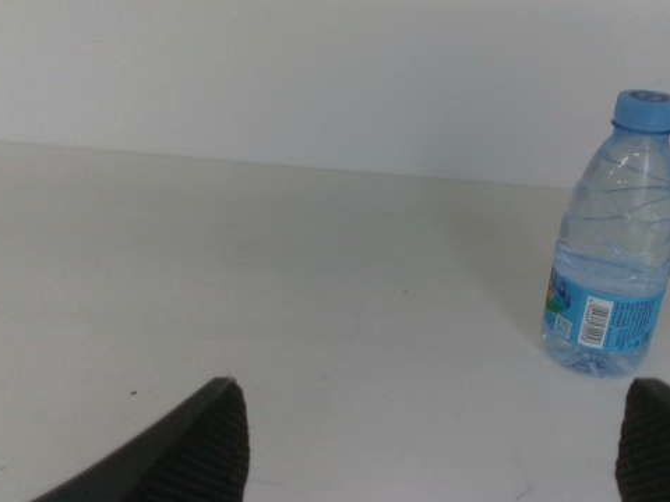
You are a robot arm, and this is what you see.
Input: If you cut the photo in half but wanted to keep the bottle seen at (617, 243), which half would you throw away, left or right?
Output: left
Input: Plotting raw top-origin pixel (x, y) centers on a standard y-up chart, which point sits nearer the chart's bottom, the blue cap seen at (648, 109) or the bottle seen at (617, 243)?
Output: the blue cap
